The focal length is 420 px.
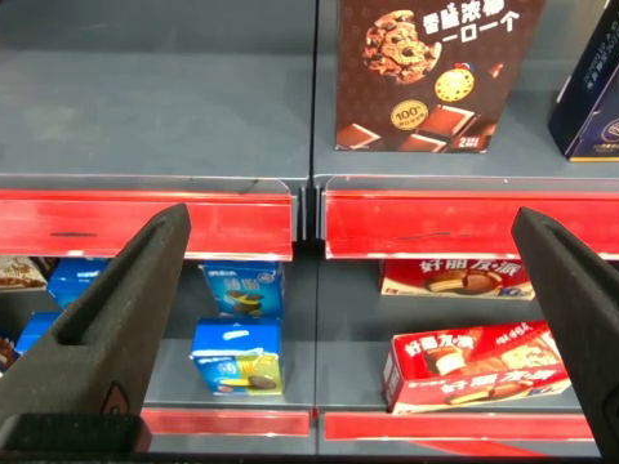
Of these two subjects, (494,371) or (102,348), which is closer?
(102,348)

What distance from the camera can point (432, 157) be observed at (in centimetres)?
24.6

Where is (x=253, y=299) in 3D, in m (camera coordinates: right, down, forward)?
(-0.075, 0.090, 0.567)

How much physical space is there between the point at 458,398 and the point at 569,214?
0.359 m

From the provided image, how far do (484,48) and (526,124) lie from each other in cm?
8.7

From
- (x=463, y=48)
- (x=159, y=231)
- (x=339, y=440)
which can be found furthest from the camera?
(x=339, y=440)

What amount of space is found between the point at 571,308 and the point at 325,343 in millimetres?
523

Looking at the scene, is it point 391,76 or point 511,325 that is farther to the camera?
point 511,325

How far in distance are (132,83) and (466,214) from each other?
0.797 feet

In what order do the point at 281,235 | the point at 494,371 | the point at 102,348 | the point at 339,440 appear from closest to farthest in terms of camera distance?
the point at 102,348 < the point at 281,235 < the point at 494,371 < the point at 339,440

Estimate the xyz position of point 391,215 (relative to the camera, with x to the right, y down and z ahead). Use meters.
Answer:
(0.046, -0.009, 0.237)

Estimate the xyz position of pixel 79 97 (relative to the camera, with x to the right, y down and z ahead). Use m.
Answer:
(-0.157, -0.092, 0.291)

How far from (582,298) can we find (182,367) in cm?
55.6

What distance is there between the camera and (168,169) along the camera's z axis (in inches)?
9.60

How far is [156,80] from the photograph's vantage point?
0.988ft

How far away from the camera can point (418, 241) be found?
24.2 centimetres

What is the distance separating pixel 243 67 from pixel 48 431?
29.0cm

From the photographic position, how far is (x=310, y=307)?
0.631 m

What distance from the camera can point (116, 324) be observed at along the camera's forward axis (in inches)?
3.23

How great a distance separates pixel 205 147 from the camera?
0.256 meters

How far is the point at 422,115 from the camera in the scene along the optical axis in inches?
9.02

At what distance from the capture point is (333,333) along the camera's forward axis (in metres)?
0.605

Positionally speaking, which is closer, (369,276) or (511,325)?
(511,325)
